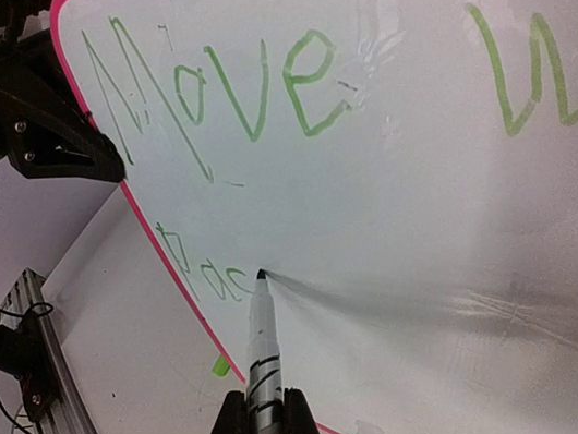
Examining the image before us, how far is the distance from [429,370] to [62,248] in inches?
25.94

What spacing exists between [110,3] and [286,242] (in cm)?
9.7

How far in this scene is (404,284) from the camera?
10.0 centimetres

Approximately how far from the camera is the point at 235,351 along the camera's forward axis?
220 mm

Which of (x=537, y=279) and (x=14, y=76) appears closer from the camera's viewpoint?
(x=537, y=279)

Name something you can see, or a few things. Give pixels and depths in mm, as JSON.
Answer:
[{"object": "white marker", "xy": [264, 350], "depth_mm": 106}]

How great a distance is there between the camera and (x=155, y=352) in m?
0.36

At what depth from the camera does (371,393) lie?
0.15 m

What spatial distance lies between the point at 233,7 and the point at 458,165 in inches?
2.35

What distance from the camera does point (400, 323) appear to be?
0.364 feet

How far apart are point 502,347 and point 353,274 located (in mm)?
49

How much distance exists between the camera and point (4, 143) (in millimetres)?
164

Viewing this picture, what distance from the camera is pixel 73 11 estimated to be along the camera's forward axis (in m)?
0.11

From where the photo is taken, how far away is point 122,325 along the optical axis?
0.40m

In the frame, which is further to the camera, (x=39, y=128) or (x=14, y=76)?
(x=39, y=128)

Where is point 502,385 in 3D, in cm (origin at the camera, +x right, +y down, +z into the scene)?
(6.9, 5.3, 9.9)

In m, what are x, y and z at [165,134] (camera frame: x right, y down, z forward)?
(-0.043, -0.029, 0.123)

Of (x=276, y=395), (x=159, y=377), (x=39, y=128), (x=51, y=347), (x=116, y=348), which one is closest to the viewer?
(x=276, y=395)
